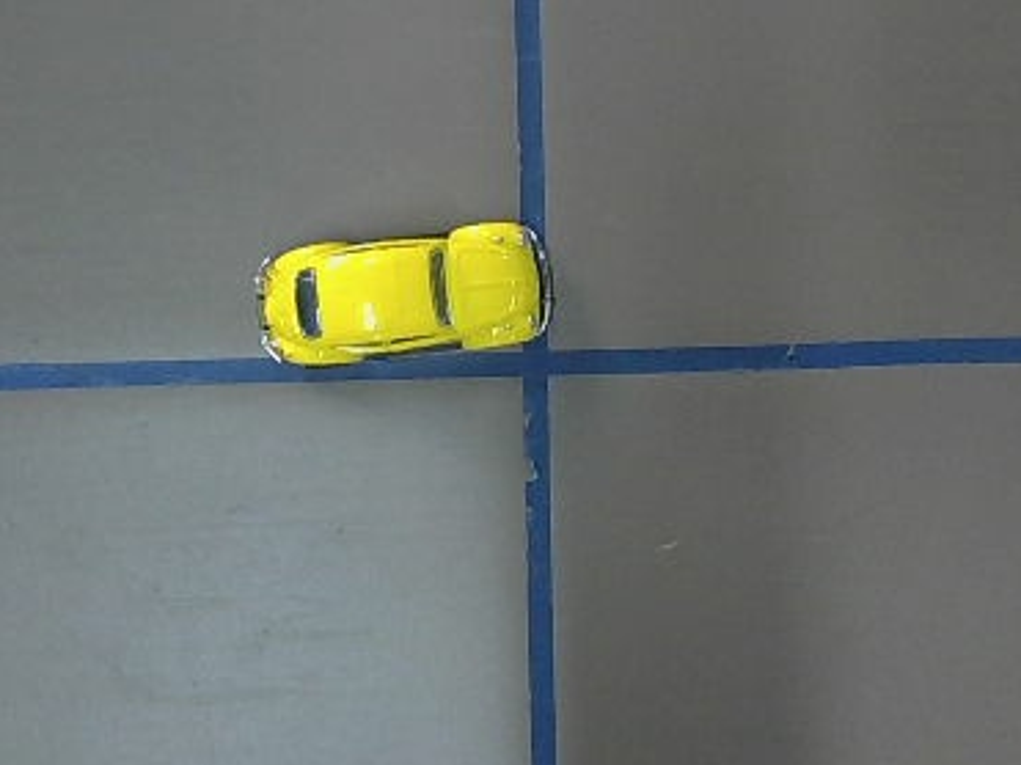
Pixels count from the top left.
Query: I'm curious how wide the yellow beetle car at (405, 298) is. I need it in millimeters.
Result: 43 millimeters
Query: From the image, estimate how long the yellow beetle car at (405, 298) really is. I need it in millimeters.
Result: 112 millimeters
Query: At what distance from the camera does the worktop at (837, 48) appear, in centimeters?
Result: 50.6 centimeters
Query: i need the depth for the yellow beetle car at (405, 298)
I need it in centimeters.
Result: 46.8 centimeters
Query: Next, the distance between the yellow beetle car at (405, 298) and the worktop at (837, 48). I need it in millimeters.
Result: 201 millimeters
